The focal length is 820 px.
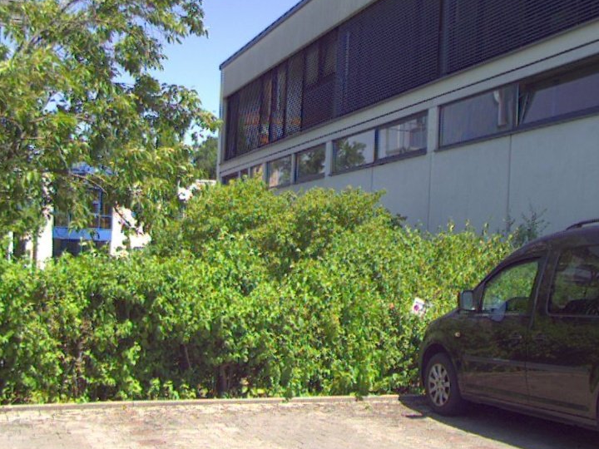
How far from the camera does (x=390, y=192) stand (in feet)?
64.9

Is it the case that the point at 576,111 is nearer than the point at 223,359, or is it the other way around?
the point at 223,359

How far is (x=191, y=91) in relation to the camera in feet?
39.5

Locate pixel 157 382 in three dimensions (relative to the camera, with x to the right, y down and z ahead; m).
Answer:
(-1.48, 1.59, 8.42)

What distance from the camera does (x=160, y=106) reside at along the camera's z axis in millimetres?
12084

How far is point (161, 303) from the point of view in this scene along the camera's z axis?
8240 mm

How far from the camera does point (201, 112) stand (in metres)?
11.9

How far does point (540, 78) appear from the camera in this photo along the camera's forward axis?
15.6 m

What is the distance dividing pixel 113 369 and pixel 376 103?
1366 cm

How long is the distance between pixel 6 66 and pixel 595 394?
6.26m

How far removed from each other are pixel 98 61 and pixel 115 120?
3.61 feet

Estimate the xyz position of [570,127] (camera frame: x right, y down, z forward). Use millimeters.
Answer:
(4482, -1536, 13931)

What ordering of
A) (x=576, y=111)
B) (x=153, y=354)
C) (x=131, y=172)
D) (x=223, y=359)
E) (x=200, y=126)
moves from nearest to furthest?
(x=153, y=354)
(x=223, y=359)
(x=131, y=172)
(x=200, y=126)
(x=576, y=111)

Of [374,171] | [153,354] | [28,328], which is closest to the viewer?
[28,328]

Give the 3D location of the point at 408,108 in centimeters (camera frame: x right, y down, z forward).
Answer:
(252, -259, 1933)

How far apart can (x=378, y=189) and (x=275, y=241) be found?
4472 millimetres

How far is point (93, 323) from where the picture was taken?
26.6 ft

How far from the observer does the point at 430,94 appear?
18.2 m

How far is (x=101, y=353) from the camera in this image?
27.2 feet

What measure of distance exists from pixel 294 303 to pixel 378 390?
4.32ft

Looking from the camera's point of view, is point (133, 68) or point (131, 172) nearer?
point (131, 172)

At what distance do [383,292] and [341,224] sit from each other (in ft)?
21.7
